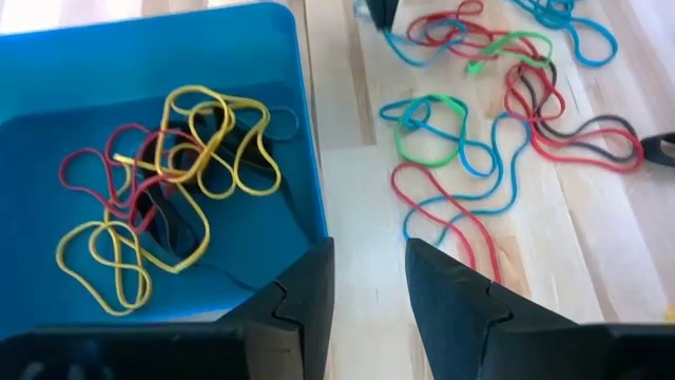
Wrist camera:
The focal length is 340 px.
Operator: Next: depth of pixel (456, 62) minus depth of pixel (222, 259).
A. 5 centimetres
B. 8 centimetres
Robot: A. 5 centimetres
Operator: Need depth of pixel (176, 92) from the camera.
A. 14 centimetres
B. 4 centimetres
C. 7 centimetres
D. 26 centimetres
Robot: D. 26 centimetres
Operator: What distance is pixel (236, 96) from the camera at?
A. 27 centimetres
B. 42 centimetres
Robot: A. 27 centimetres
Operator: How far from the camera would you say pixel (358, 203) is?
A. 25 centimetres
B. 53 centimetres
Robot: A. 25 centimetres
Operator: Is pixel (7, 262) in excess of 40 centimetres from the lens?
A. No
B. Yes
Robot: A. No
Operator: How far is pixel (44, 299) from where the picture was taken?
A. 22 centimetres
B. 52 centimetres
C. 78 centimetres
D. 34 centimetres
Robot: A. 22 centimetres
Operator: Using depth, how far is pixel (176, 92) from pixel (236, 96)?
A. 10 centimetres
B. 2 centimetres
C. 5 centimetres
Robot: C. 5 centimetres
